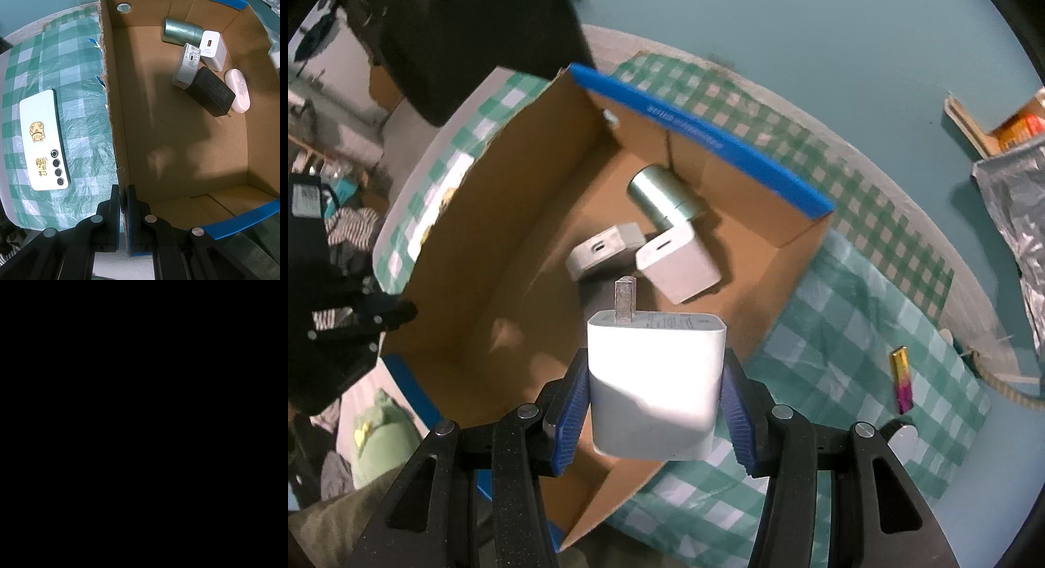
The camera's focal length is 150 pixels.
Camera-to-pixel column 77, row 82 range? 0.208 metres
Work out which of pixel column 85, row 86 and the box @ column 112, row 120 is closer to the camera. The box @ column 112, row 120
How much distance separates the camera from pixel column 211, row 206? 0.183 metres
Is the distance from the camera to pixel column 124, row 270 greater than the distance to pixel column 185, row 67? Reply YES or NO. YES
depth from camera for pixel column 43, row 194 0.206 metres
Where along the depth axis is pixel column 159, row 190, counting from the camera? 0.216 metres
